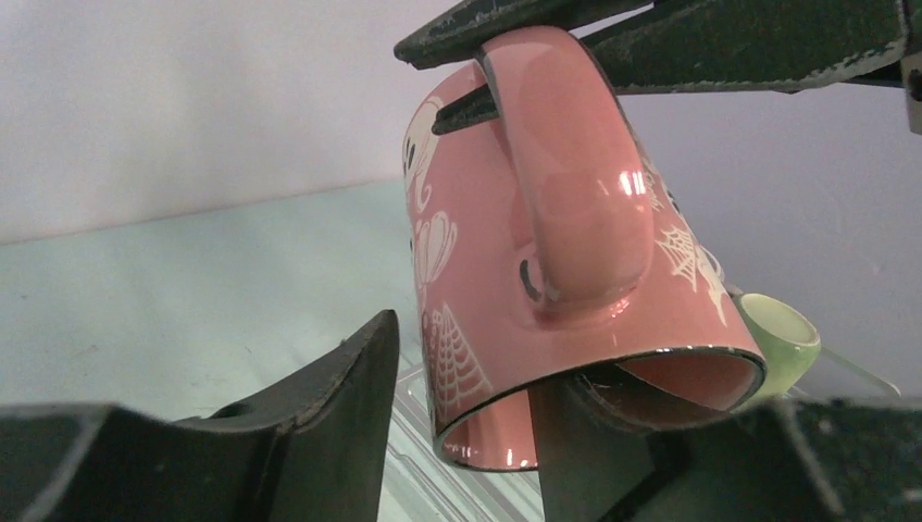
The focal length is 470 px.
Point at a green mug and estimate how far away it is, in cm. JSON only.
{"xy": [785, 336], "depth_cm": 40.2}
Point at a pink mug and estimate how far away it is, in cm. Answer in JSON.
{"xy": [568, 282], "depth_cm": 8.3}
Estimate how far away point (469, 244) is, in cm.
10.3
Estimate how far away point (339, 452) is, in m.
0.075
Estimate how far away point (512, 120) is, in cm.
8.3
